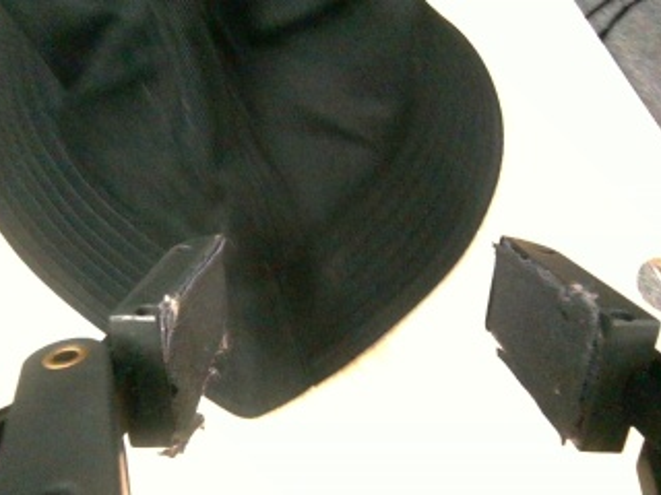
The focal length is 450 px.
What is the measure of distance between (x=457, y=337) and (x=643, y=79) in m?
1.289

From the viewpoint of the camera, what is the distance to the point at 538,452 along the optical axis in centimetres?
34.1

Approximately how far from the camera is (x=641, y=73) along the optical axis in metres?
1.261

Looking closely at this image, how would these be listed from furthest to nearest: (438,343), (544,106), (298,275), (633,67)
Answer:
(633,67) → (544,106) → (438,343) → (298,275)

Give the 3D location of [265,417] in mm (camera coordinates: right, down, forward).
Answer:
(-48, 124, 325)

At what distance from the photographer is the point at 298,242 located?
31.4 centimetres

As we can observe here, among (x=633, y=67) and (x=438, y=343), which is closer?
(x=438, y=343)

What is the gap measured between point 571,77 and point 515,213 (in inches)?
6.39

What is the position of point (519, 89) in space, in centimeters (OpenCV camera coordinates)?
(17.9, -15.0, 43.1)

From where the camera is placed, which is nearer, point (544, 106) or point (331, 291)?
point (331, 291)

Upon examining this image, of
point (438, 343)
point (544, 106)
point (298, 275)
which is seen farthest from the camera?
point (544, 106)

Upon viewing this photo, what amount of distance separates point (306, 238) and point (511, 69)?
280 mm

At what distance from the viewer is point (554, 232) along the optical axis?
0.395 meters

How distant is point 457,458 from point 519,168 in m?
0.251

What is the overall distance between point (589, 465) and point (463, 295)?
0.154m

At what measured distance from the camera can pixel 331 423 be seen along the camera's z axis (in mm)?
328

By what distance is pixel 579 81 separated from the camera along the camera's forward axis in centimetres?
44.3

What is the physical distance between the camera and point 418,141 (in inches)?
13.82

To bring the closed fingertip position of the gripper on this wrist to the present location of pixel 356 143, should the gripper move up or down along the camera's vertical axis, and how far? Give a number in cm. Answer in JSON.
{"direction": "up", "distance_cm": 8.4}

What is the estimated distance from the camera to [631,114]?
0.440 m

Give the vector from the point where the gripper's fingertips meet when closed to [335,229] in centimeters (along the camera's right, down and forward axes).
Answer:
(-0.1, -1.9, 20.9)

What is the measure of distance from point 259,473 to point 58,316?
0.188 metres

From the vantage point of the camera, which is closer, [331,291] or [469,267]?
[331,291]

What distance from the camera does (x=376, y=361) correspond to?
0.343 m

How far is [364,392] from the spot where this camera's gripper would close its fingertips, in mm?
247

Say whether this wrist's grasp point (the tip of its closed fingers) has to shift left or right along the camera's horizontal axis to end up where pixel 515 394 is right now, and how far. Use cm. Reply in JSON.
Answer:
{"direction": "right", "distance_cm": 13.8}

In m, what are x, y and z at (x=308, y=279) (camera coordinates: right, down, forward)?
(-0.015, 0.022, 0.310)
